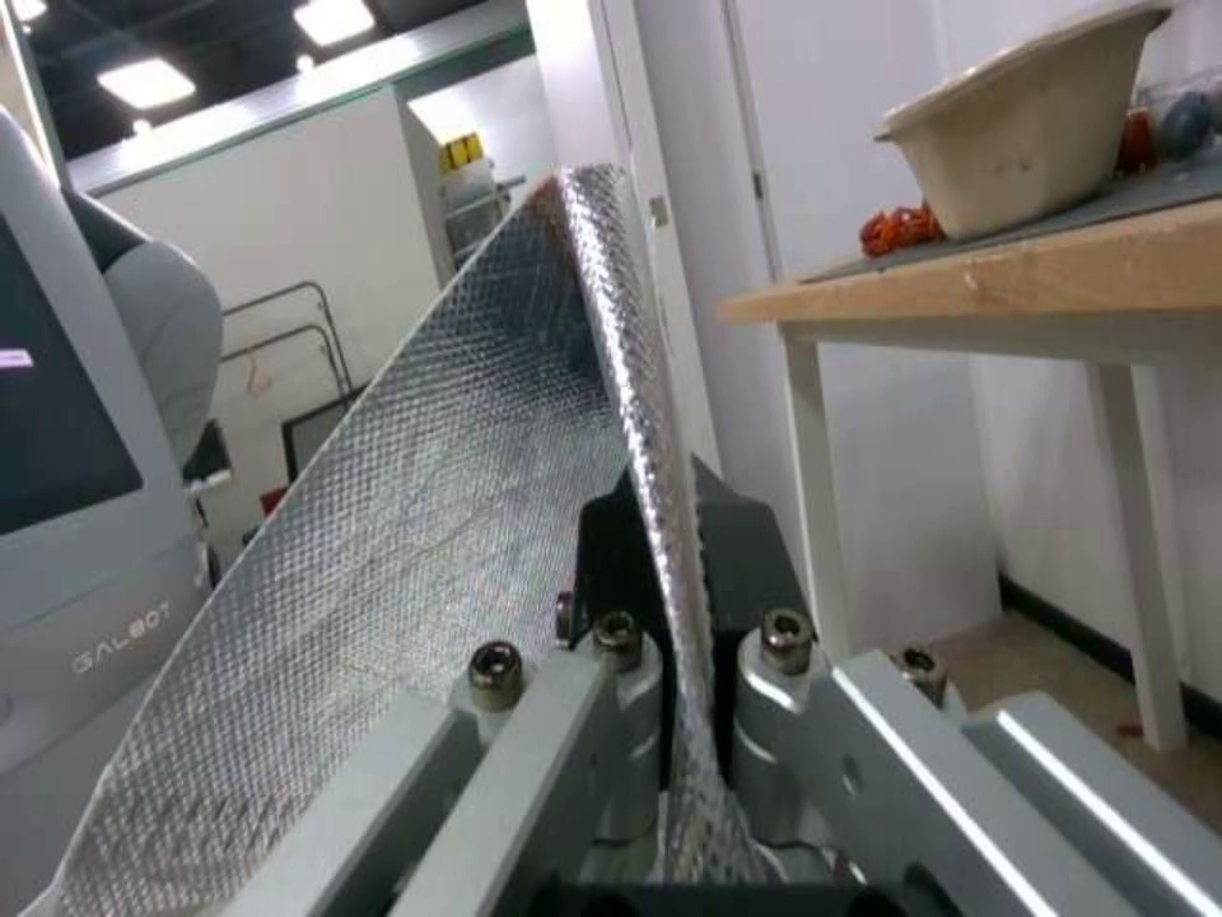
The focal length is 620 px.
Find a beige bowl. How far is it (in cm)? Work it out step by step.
Pixel: (1012, 142)
Edge pixels: (1012, 48), (1088, 195)
Apparent size = √((1088 - 1012)² + (195 - 48)²) = 165 px
True size ≈ 7.8 cm
Depth = focal length · true size / apparent size = 620 · 7.8 / 165 = 29.3 cm
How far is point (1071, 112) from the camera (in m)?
0.293
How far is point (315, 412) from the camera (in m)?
2.262
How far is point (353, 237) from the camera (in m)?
2.776
